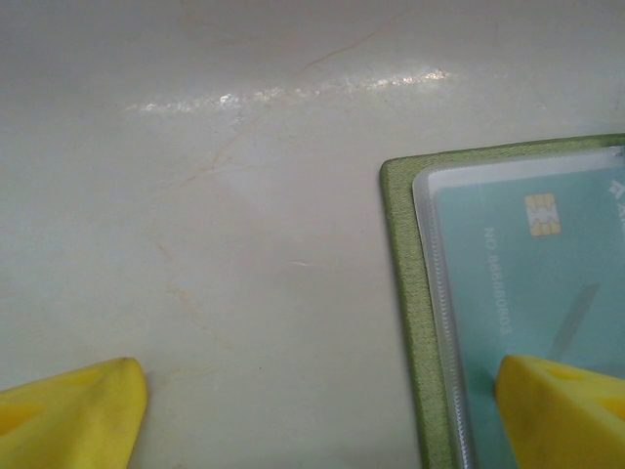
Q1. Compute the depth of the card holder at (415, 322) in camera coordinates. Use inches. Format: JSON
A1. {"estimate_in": 3.9}

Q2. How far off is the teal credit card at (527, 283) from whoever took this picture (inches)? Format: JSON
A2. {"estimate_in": 3.9}

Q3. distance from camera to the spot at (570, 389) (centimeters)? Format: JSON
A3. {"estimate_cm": 7.1}

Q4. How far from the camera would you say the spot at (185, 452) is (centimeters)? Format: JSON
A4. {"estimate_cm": 9.6}

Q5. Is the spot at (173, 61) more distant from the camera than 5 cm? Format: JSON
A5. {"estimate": true}

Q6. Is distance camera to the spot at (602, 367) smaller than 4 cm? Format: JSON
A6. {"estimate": false}

